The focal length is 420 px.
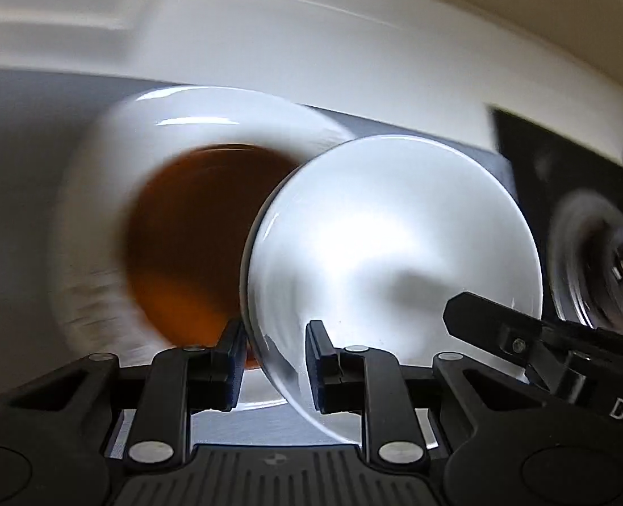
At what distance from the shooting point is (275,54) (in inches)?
14.21

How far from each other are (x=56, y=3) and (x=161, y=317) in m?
0.26

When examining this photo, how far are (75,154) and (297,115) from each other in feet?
0.56

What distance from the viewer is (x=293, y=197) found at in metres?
0.16

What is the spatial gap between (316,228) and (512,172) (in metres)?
0.32

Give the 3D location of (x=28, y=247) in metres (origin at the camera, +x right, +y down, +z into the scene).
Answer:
(-0.196, -0.002, 0.249)

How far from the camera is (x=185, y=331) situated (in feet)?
0.83

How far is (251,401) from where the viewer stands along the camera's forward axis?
10.22 inches

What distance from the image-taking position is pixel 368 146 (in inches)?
6.28

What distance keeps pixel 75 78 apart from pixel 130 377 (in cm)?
30.1

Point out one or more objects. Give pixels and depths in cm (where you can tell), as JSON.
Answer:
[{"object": "white flowered plate", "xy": [179, 121], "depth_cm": 27.6}, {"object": "amber glass dish", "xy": [196, 240]}, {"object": "steel burner", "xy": [616, 263], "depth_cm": 36.4}, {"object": "white bowl", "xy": [388, 246], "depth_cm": 18.2}]

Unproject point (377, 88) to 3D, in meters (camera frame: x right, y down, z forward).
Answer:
(0.064, -0.155, 0.380)

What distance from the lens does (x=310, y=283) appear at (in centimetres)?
16.7

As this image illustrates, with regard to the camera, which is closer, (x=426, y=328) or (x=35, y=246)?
(x=426, y=328)

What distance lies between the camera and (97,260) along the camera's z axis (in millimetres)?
243

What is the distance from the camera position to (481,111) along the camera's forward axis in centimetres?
41.3

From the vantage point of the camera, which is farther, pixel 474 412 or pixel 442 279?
pixel 442 279

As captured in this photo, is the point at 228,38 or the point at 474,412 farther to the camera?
the point at 228,38
